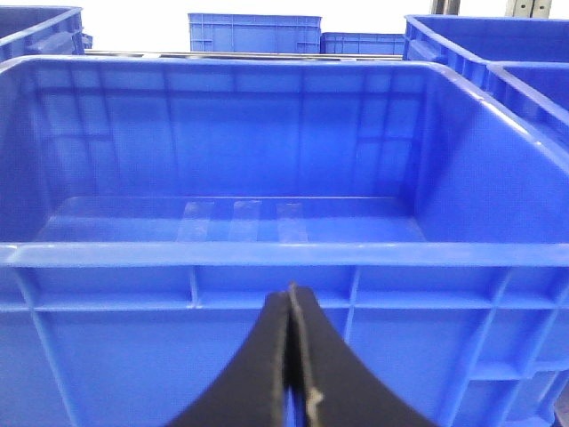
1. Is distance camera to the point at (x=218, y=24) smaller than 200 centimetres?
yes
2. Is distance camera to the point at (x=409, y=377) smaller than 40 centimetres?
yes
3. Is distance camera to the point at (x=116, y=396) smaller than 30 centimetres?
yes
4. Is distance camera to the point at (x=540, y=380) smaller than 13 centimetres?
no
5. Is distance camera to the point at (x=225, y=380) smaller than 4 centimetres?
no
